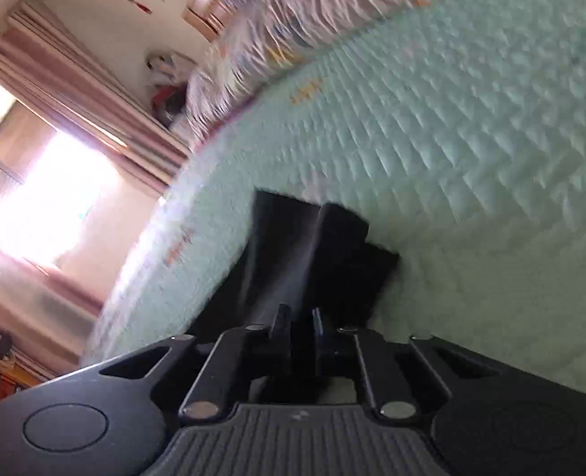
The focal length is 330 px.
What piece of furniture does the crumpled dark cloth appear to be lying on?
The dark cloth appears to be lying on a bed.
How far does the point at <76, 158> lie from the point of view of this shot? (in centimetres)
194
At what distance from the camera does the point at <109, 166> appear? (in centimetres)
206
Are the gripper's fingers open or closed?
Open
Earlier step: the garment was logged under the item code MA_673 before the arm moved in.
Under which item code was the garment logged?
MA_673
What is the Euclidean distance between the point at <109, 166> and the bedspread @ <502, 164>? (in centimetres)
241
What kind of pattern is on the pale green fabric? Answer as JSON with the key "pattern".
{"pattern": "floral"}
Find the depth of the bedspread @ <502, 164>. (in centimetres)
15
